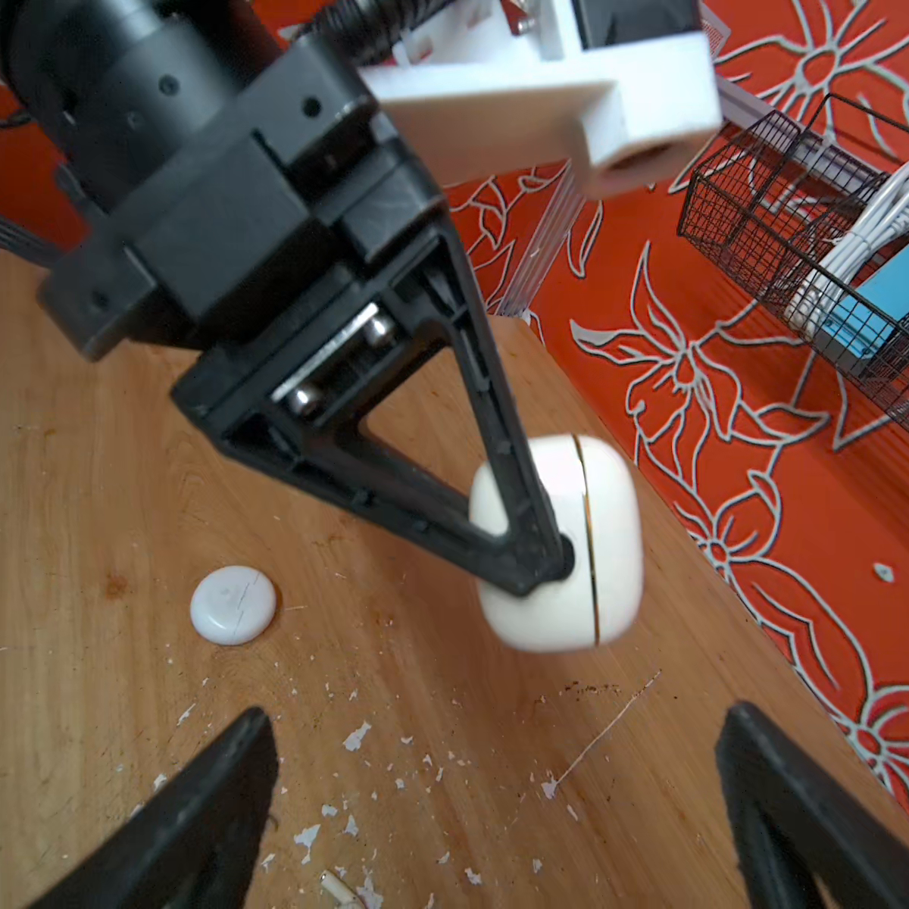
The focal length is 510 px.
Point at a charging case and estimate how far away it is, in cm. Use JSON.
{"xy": [607, 545], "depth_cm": 13.0}
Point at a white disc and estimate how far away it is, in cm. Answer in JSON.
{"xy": [235, 606], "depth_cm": 32.4}
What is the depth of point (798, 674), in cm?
60.1
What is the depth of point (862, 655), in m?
0.55
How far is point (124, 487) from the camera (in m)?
0.36
